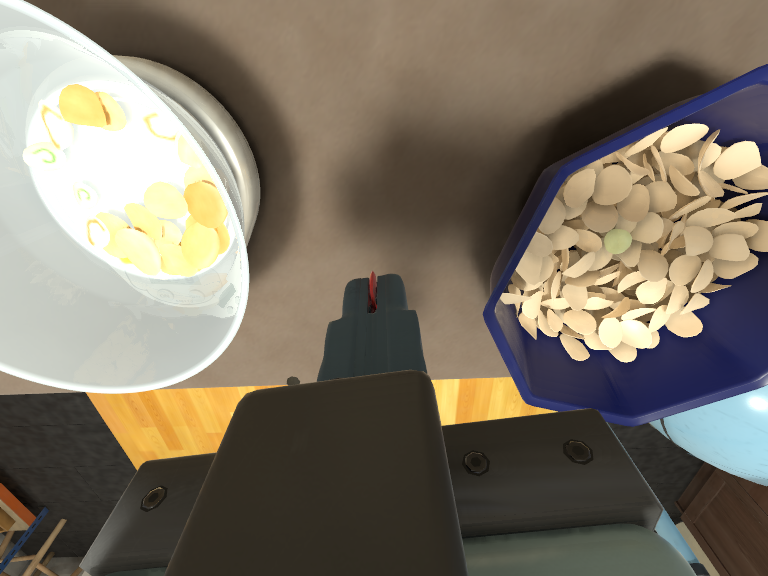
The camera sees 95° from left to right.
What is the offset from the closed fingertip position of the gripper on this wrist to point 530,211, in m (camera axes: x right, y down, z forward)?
(0.095, -0.055, 0.066)

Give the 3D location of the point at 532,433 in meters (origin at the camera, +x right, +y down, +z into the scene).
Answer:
(0.028, 0.027, 0.066)

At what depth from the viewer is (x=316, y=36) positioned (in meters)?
0.237

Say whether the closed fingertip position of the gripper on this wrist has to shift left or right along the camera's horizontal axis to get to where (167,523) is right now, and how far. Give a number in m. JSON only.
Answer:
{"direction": "left", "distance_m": 0.036}

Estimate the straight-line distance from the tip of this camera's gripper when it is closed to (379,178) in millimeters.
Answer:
159

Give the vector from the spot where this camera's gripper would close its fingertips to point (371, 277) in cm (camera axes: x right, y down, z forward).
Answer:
(-0.2, -1.1, -1.9)

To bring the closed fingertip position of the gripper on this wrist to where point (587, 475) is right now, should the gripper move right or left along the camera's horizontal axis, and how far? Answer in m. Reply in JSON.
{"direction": "right", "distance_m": 0.036}

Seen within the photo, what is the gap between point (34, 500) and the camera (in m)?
1.794

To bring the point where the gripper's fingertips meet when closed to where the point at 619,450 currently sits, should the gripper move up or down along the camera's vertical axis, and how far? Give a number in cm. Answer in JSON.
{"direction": "down", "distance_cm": 2.1}

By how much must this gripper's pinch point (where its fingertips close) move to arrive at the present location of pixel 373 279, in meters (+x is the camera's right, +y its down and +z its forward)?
(-0.002, -0.010, -0.014)

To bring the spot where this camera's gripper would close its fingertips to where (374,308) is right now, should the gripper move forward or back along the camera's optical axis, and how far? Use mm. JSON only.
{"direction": "back", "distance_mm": 21}

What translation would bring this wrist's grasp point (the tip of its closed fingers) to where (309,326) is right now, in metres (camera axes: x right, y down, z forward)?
(-0.073, 0.033, 0.202)

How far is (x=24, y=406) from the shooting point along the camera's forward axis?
4.741 ft

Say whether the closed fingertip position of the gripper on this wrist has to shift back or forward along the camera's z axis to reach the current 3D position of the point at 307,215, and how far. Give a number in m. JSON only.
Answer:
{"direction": "forward", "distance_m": 0.143}

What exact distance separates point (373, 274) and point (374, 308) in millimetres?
15

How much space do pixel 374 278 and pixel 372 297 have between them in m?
0.012

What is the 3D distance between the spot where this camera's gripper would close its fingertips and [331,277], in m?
0.180

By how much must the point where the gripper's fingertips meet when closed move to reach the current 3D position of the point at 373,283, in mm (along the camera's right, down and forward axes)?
(-2, -8, -13)

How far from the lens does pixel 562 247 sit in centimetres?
26.8
